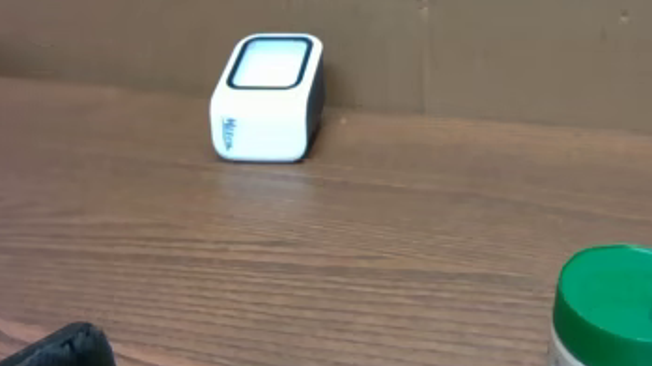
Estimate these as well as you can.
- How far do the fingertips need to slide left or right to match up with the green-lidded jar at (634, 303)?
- 9.5 cm to the right
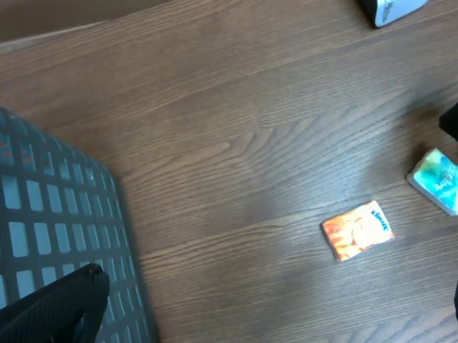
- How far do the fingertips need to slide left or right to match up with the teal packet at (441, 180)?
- 20.0 cm to the right
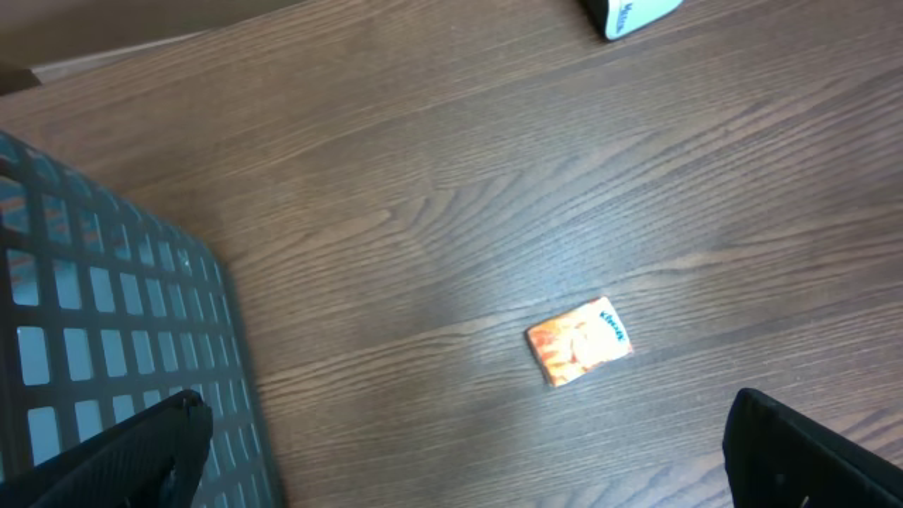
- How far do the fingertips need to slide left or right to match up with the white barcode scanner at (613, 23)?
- 14.8 cm to the right
